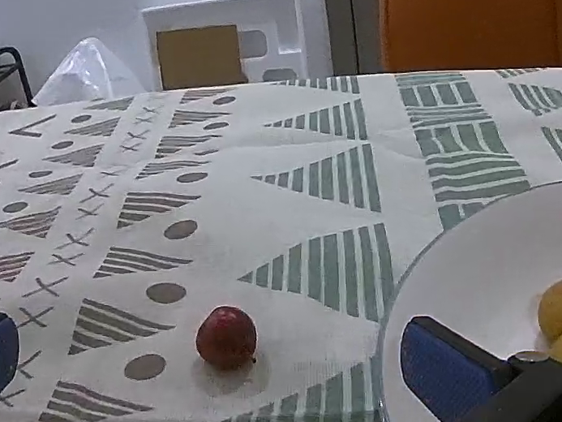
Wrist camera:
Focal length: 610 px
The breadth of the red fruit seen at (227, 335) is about 2.4 cm.
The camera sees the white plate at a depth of 21.9 cm.
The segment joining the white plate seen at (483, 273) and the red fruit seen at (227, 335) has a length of 10.5 cm.
